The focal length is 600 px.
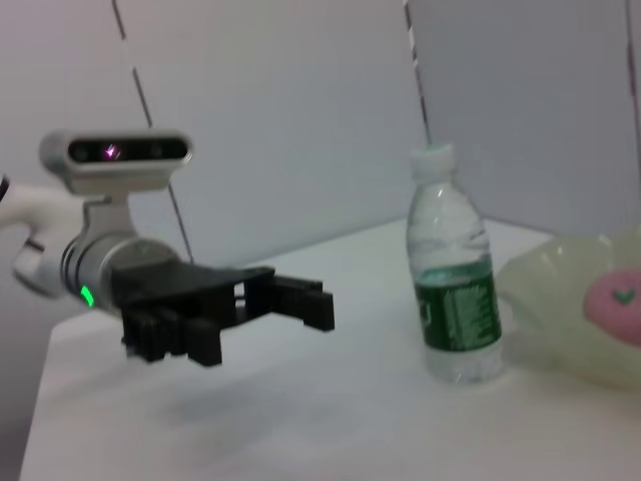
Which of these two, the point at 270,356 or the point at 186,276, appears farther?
the point at 270,356

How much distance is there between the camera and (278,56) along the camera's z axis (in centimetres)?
85.6

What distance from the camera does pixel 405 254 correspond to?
2.580 feet

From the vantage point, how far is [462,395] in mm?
444

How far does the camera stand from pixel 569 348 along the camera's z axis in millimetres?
427

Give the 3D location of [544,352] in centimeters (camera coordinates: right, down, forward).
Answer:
(17.1, 8.7, 48.0)

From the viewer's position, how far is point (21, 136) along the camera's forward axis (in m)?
0.772

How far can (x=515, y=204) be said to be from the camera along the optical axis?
0.799 meters

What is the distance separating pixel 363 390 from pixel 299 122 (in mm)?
505

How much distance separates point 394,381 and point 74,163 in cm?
28.3

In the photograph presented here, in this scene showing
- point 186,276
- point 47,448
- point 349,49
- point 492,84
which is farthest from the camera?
point 349,49

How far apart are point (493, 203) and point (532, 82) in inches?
7.74

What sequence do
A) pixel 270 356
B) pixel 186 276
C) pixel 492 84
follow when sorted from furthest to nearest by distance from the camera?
pixel 492 84 → pixel 270 356 → pixel 186 276

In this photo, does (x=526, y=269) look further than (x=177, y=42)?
No

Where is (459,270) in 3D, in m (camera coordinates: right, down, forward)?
(0.092, 0.020, 0.425)

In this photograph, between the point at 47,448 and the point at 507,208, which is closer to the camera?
the point at 47,448

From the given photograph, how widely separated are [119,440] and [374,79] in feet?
2.062

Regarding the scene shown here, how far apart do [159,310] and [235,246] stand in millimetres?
572

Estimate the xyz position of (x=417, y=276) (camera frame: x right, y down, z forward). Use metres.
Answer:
(0.066, 0.025, 0.445)

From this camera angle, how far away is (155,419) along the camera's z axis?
503 millimetres

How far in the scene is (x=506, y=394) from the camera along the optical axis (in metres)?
0.433

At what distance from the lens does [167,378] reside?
1.885 feet

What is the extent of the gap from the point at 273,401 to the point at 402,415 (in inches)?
4.42
